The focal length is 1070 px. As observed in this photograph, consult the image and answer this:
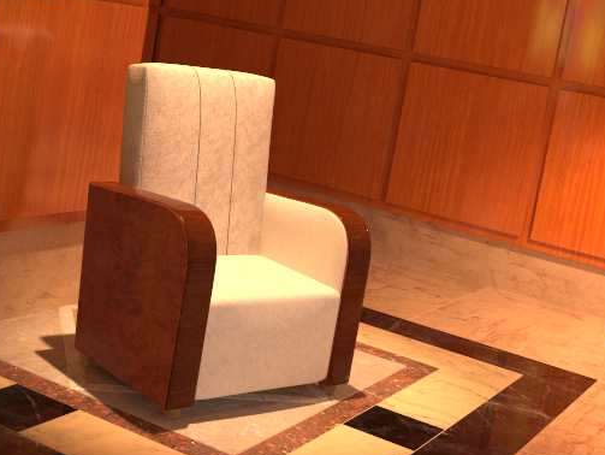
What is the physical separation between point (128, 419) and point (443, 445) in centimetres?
94

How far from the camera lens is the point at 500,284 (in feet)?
17.8

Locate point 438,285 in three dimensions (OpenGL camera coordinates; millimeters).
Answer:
(666, -283, -5255)

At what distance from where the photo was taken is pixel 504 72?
527 cm

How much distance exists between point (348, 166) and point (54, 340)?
249cm

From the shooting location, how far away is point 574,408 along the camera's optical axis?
380 centimetres

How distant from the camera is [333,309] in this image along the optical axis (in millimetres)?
3401

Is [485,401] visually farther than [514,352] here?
No

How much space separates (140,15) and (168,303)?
4.26ft

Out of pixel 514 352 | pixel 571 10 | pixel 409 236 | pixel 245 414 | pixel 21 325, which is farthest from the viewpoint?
pixel 409 236

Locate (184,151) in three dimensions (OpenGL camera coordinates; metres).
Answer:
(-0.37, 0.24, -3.38)

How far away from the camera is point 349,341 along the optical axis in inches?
137

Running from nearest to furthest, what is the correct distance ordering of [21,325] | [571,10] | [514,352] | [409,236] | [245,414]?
[245,414] < [21,325] < [514,352] < [571,10] < [409,236]

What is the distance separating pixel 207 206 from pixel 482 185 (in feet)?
7.38

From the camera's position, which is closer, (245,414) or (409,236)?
(245,414)

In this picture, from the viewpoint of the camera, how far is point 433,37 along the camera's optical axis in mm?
5407

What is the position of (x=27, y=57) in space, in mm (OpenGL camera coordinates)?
(-886, 547, -3405)

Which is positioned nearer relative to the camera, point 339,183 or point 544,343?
point 544,343

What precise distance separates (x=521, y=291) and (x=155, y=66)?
2704 mm

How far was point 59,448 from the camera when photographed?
2801mm

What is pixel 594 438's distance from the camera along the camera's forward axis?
3.53 metres

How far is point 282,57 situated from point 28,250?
2519mm

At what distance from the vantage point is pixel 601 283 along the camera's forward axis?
203 inches
